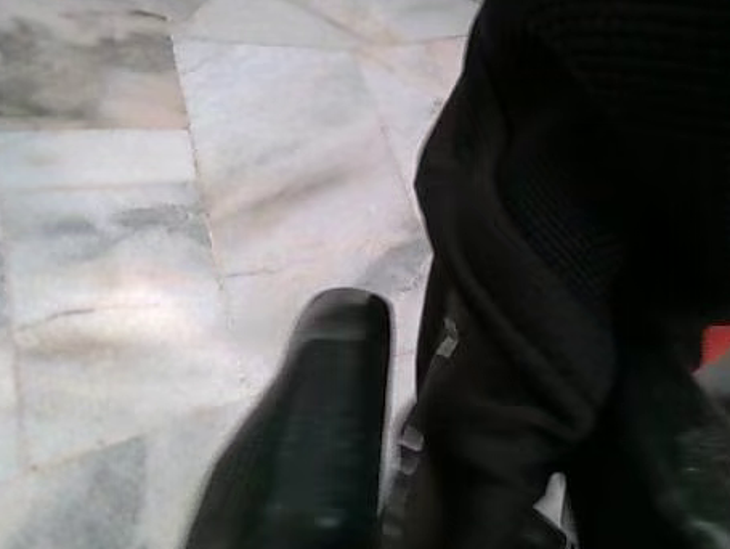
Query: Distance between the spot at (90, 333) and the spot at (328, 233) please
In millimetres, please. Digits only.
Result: 366
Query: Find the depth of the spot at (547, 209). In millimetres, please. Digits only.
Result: 63
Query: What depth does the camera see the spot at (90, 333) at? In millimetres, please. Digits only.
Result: 910
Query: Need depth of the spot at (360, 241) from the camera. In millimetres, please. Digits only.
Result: 1034
